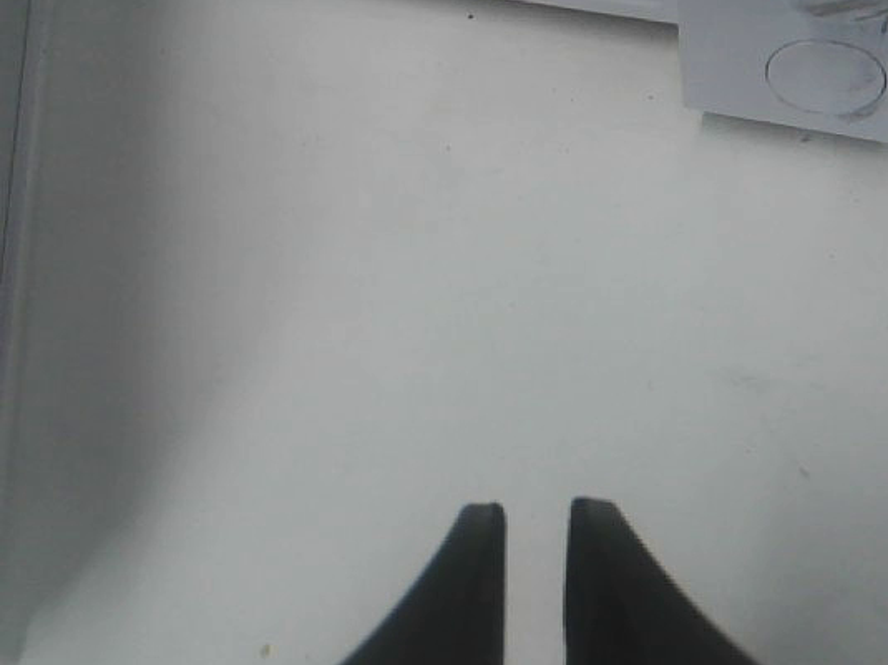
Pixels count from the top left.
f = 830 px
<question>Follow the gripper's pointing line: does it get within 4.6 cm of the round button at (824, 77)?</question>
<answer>No.</answer>
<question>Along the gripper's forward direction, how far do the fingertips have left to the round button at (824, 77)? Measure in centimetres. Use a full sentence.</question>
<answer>In the gripper's forward direction, the gap from the tips to the round button at (824, 77) measures 17.0 cm.</answer>
